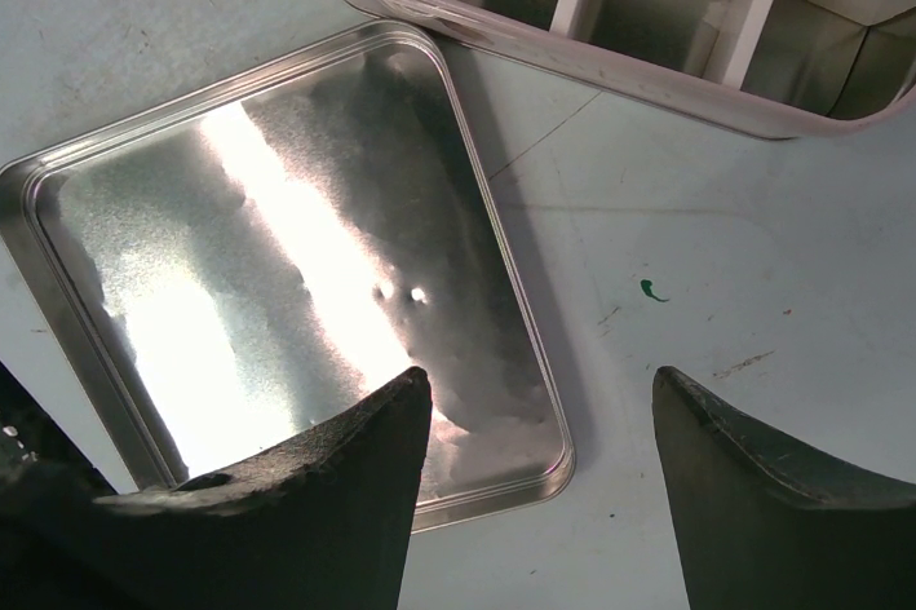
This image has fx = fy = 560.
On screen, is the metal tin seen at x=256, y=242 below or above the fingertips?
Above
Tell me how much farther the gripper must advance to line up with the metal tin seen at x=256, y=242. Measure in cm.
Around 7.7 centimetres
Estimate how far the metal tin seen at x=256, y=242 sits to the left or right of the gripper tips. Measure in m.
Left: 0.110 metres
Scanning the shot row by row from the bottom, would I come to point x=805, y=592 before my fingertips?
Yes
